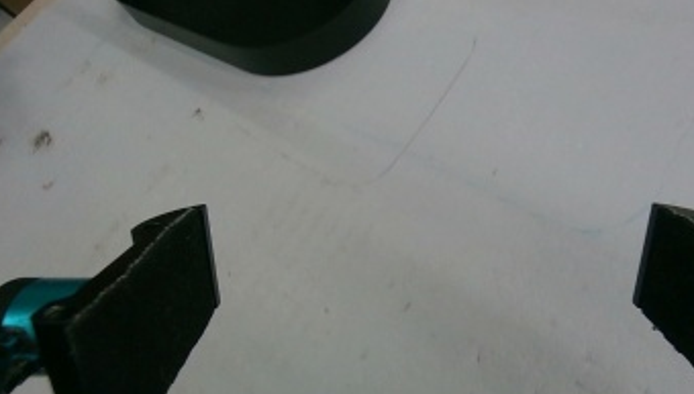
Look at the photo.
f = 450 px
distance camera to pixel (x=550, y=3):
28 centimeters
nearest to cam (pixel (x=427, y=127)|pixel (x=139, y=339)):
pixel (x=139, y=339)
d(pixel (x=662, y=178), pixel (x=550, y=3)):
14 centimeters
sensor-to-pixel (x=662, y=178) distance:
21 centimeters
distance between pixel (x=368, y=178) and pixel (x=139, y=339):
21 centimeters
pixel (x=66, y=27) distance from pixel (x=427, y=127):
41 centimeters
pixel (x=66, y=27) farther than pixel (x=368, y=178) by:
20 centimeters
